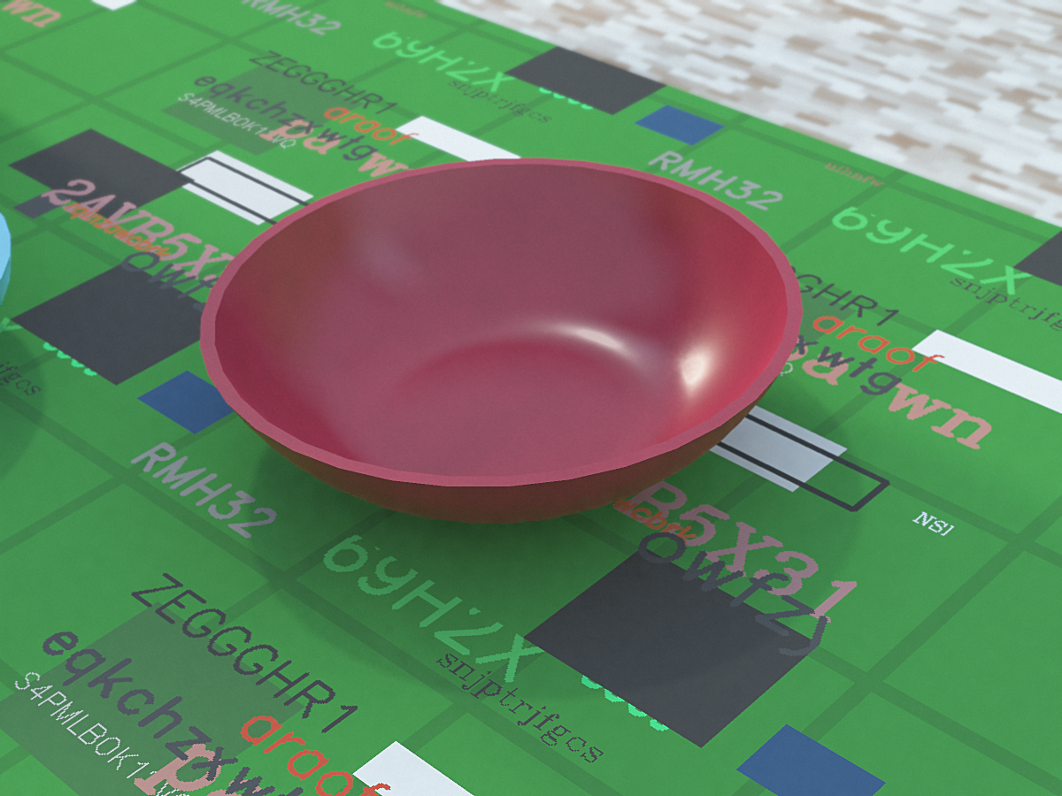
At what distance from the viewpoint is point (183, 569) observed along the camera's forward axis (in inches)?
14.61

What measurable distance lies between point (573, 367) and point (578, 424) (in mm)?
21

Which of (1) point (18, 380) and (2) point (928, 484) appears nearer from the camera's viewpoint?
(2) point (928, 484)

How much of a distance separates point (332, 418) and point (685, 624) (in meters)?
0.094

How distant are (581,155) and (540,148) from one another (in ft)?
0.040

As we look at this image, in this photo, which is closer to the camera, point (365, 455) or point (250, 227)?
point (365, 455)

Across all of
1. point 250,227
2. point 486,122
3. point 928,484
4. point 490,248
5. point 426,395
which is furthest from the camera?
point 486,122

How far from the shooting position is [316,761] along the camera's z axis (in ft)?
1.074

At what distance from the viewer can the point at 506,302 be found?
1.418 ft

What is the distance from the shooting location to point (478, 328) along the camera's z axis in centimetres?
43.0

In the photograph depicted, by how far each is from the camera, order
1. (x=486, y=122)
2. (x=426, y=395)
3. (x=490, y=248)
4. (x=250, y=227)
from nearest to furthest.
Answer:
1. (x=426, y=395)
2. (x=490, y=248)
3. (x=250, y=227)
4. (x=486, y=122)

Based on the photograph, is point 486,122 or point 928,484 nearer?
point 928,484

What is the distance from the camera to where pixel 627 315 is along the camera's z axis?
16.68 inches

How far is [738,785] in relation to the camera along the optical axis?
318 mm

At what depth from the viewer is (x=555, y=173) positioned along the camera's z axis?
43.3 centimetres

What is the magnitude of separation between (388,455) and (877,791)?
0.129 meters

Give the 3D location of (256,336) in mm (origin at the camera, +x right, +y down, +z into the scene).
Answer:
(-59, -13, 398)

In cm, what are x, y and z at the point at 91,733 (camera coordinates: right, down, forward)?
(-7.9, 6.0, 33.5)

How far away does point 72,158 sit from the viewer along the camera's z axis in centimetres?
51.6

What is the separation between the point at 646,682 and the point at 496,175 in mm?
144

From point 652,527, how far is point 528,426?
3.9 cm

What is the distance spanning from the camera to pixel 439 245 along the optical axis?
434mm

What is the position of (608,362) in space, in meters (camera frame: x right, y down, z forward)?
(0.017, -0.008, 0.417)
